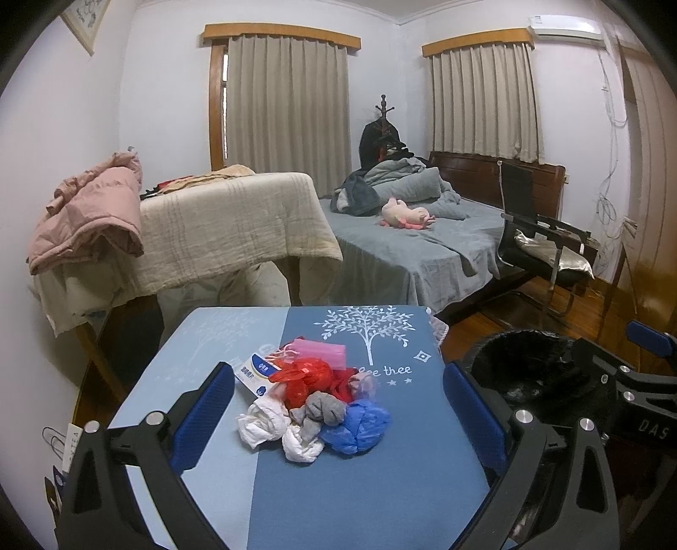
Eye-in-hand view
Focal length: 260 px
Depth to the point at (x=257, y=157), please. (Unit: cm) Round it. 232
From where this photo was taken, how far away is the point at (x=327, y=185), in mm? 2851
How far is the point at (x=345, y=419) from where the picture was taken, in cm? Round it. 28
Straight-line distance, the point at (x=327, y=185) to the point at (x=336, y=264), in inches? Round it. 90
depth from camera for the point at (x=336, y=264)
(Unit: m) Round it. 0.85
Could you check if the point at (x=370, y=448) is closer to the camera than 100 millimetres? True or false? false
